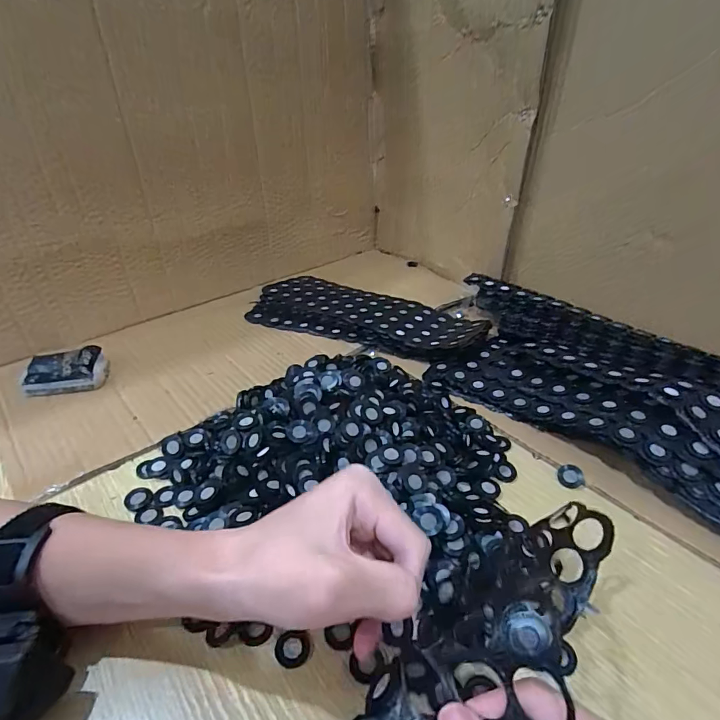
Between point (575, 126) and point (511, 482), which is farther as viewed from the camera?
point (575, 126)

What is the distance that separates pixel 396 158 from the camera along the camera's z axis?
28.23 inches

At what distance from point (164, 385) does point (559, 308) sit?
43.5 centimetres

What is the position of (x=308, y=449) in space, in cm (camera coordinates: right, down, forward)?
(-3.8, 6.7, 31.9)

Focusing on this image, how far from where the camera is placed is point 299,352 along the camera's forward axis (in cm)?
49.6

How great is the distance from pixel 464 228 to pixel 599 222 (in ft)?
0.621

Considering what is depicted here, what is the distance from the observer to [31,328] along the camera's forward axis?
0.478 metres

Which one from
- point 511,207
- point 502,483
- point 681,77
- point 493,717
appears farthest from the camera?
point 511,207

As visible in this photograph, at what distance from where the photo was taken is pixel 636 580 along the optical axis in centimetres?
28.0

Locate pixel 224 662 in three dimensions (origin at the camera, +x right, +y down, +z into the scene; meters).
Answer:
(-0.074, 0.165, 0.235)

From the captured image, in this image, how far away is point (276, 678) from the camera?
0.230 meters

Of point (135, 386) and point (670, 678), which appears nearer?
point (670, 678)

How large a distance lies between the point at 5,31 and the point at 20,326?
277 millimetres

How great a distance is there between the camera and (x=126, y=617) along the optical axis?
0.223m

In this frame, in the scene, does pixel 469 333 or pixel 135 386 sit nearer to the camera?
pixel 135 386

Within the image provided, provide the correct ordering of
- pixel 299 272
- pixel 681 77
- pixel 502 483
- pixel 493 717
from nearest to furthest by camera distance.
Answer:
pixel 493 717 → pixel 502 483 → pixel 681 77 → pixel 299 272

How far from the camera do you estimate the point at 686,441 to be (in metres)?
0.327

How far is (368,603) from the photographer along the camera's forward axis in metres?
0.168

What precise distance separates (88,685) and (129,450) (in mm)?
173

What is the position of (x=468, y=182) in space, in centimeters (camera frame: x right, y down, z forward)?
(15.5, -25.4, 61.7)

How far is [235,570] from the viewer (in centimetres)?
19.1

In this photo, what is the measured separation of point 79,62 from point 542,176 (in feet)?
1.681

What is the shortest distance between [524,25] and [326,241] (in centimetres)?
38.1
